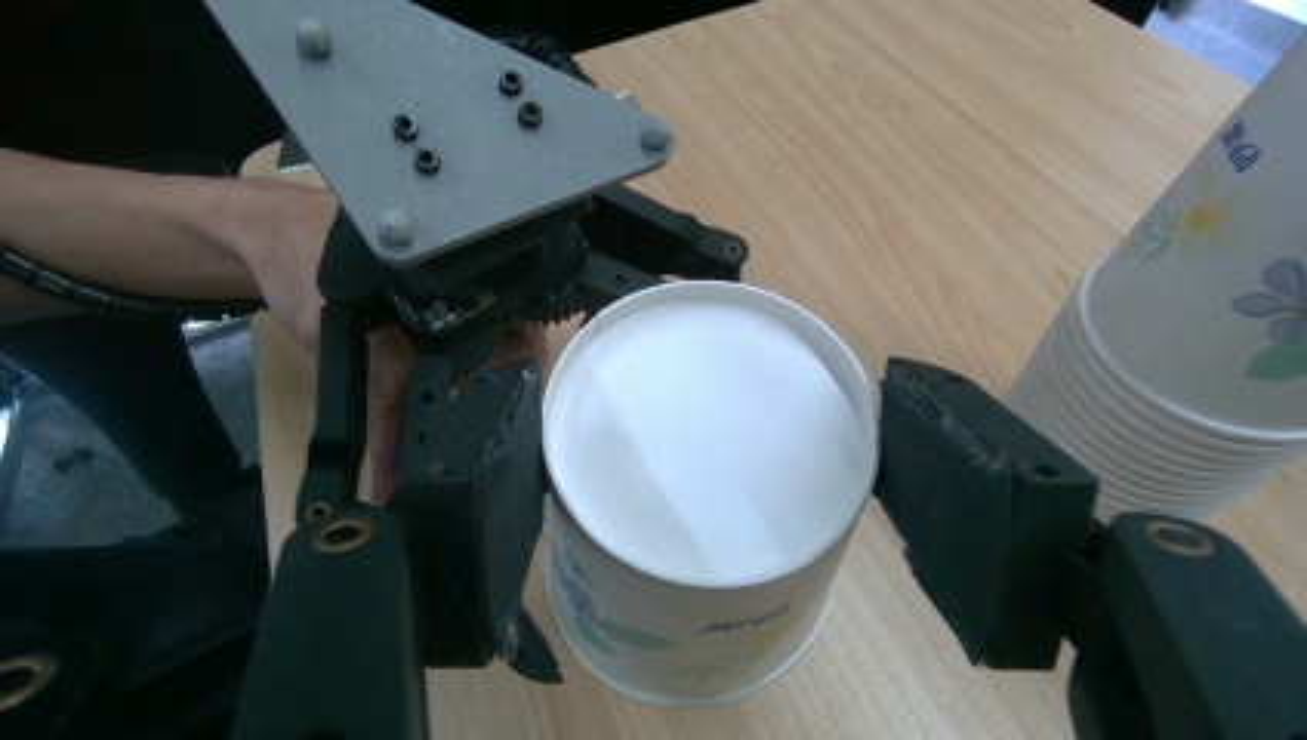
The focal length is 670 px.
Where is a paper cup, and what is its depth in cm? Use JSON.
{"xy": [710, 399], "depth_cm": 10.2}
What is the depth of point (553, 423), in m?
0.097
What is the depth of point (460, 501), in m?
0.068
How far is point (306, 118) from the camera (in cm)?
11.1
